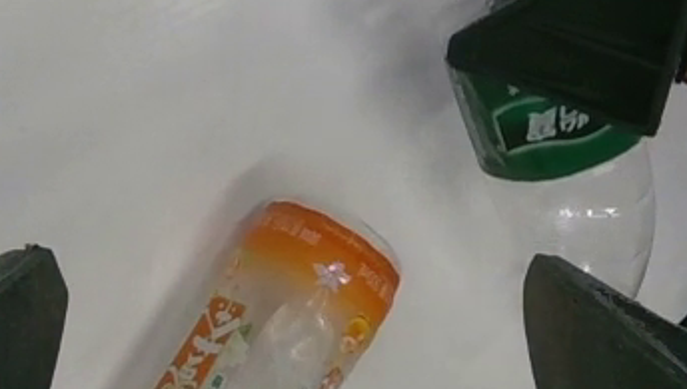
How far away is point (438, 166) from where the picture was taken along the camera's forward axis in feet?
1.41

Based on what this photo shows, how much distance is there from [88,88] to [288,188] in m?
0.10

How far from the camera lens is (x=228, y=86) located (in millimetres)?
370

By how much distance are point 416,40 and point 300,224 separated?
13.8cm

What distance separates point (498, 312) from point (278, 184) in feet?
0.47

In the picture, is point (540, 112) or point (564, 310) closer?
point (564, 310)

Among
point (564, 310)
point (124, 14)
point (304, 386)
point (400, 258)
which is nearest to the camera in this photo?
point (564, 310)

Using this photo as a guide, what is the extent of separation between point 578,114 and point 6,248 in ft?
0.72

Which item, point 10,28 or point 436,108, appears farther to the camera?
point 436,108

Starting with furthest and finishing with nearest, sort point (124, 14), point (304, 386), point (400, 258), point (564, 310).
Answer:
point (400, 258) > point (124, 14) > point (304, 386) > point (564, 310)

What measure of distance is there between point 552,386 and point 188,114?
9.99 inches

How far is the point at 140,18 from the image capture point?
1.145 ft

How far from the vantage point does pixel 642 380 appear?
3.75 inches

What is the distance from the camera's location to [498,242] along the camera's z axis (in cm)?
44.8

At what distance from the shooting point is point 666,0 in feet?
0.91

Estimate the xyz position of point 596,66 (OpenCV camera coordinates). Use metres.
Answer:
(0.086, -0.044, 0.298)

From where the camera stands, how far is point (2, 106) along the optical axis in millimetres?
320

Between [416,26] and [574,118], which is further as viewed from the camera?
[416,26]

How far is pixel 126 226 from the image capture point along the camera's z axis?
344 mm

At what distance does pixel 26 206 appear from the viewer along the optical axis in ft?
1.06

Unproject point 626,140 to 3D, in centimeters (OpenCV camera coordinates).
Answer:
(10.9, -2.1, 33.7)

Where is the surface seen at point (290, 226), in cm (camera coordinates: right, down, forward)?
(-2.0, 1.2, 33.0)

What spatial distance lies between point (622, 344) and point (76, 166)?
27.1 centimetres
